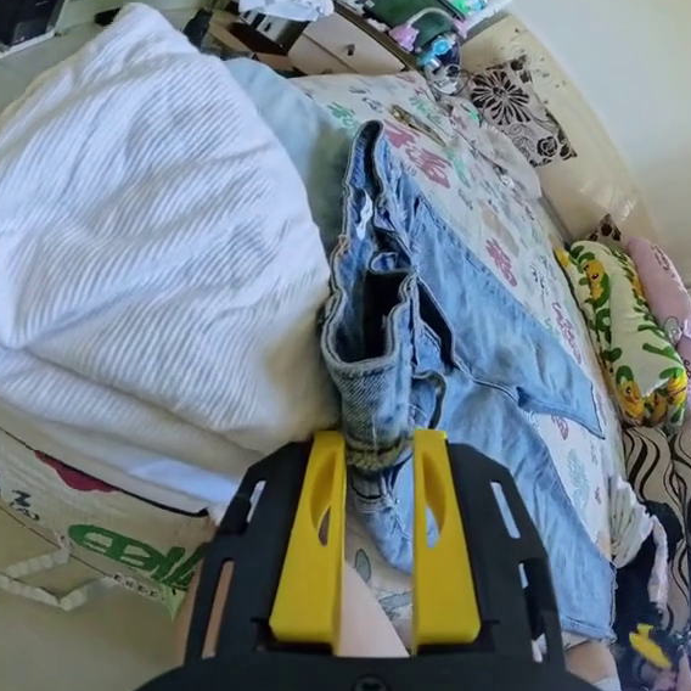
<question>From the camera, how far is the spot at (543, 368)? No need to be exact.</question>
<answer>618 millimetres</answer>
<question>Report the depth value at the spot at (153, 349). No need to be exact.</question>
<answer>101 millimetres</answer>
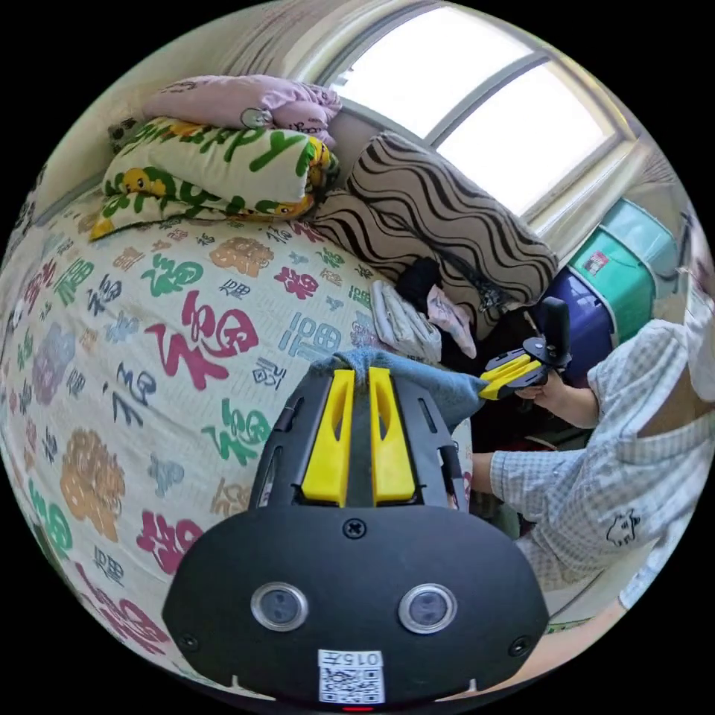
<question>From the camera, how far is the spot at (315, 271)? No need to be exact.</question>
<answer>643 millimetres</answer>
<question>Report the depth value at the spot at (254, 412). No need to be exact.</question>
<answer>350 millimetres</answer>
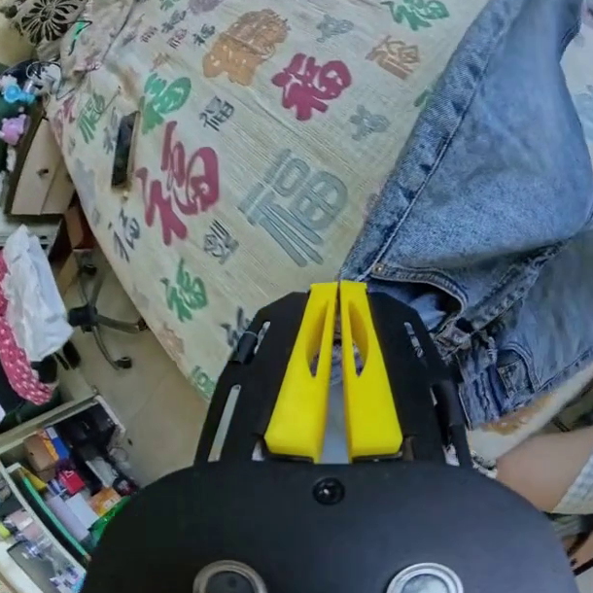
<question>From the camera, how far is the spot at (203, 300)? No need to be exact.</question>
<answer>498 millimetres</answer>
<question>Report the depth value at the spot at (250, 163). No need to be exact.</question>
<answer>422 millimetres</answer>
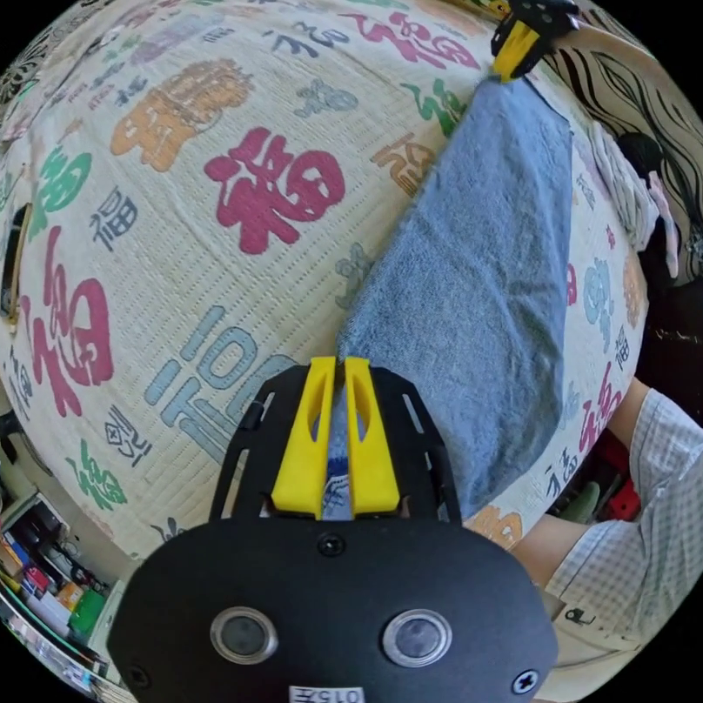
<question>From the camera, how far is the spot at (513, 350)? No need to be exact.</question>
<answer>261 millimetres</answer>
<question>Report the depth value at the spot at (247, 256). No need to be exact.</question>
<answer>195 millimetres</answer>
